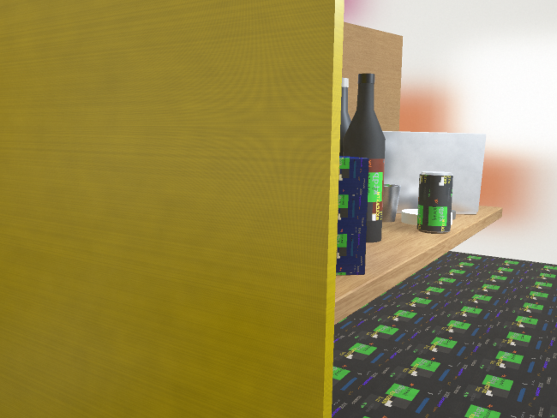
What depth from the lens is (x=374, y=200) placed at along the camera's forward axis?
90.0cm

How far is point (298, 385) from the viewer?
22.13 inches

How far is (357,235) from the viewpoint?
67.7cm

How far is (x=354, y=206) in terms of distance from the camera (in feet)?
2.200

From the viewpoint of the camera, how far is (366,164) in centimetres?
66.6

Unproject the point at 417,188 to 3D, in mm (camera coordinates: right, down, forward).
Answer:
(354, -51, 1280)

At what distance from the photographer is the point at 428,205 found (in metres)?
1.007

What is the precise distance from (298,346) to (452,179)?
59.1 centimetres

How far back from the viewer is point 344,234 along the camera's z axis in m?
0.674

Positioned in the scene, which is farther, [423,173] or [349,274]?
[423,173]

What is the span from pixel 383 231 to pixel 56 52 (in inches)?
26.26

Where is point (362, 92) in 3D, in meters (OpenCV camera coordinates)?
(0.150, -0.207, 0.897)

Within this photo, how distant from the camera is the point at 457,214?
130.0cm

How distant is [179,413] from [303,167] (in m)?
0.370

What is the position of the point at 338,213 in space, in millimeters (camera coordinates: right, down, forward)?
(80, 6, 668)

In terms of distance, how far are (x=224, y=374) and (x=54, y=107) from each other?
459mm

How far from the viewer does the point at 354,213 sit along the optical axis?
2.205 ft

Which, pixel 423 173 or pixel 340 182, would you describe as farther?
pixel 423 173

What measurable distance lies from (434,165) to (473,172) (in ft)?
0.334

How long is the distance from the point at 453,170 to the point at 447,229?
0.310 m
